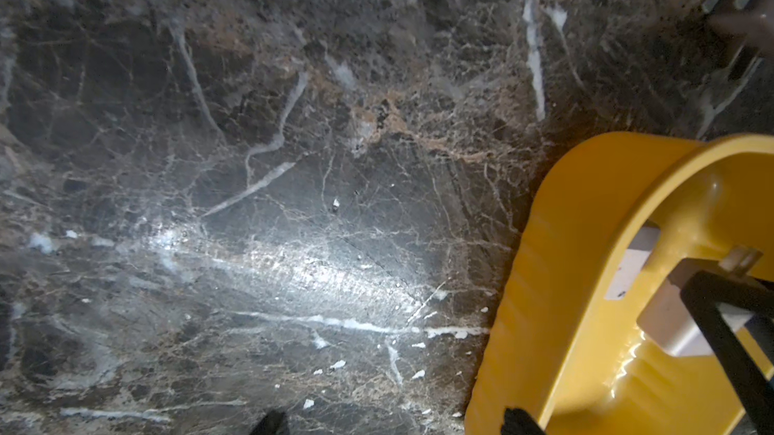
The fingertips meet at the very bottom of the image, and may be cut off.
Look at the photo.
What side-to-side motion aligns the claw with the yellow tray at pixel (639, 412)?
=> 18.8 centimetres right
What is the projected distance from the fingertips to the yellow tray along the approach direction?
=> 11.5 centimetres
